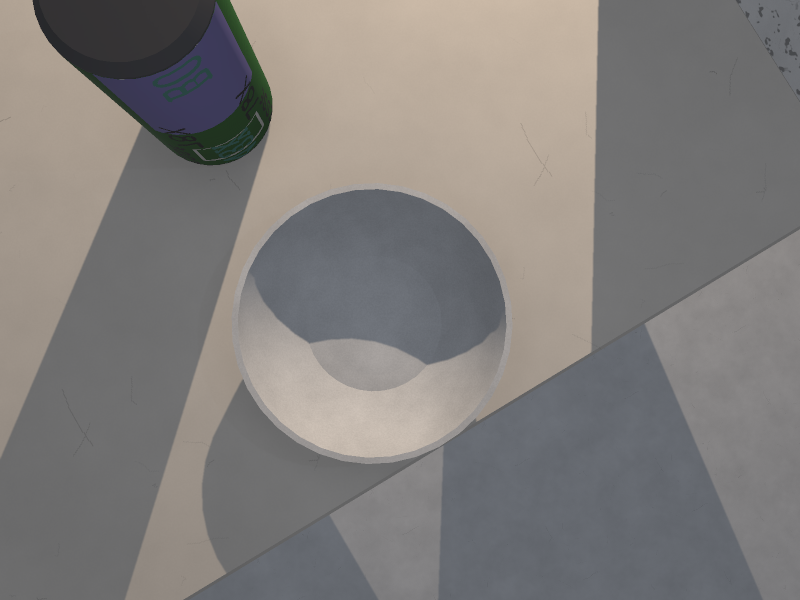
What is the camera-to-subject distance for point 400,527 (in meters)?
1.112

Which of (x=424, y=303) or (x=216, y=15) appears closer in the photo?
(x=216, y=15)

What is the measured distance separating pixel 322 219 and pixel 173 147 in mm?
83

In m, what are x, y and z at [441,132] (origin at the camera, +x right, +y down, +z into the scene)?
(0.023, -0.093, 0.344)

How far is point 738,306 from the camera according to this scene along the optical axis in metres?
1.149

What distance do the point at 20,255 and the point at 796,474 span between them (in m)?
1.274

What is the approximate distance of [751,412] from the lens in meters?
1.139

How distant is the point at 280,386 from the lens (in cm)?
31.2

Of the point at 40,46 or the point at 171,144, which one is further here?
the point at 40,46

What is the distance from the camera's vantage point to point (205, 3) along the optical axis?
0.729ft

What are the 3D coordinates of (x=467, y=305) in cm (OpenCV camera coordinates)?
(3.5, 0.3, 32.4)

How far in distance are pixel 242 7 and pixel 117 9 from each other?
14.0cm

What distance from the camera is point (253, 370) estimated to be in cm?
30.2

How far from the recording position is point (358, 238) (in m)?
0.329

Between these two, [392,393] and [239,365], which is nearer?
[239,365]

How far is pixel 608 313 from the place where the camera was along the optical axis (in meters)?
0.341

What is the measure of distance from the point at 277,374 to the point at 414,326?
76 mm
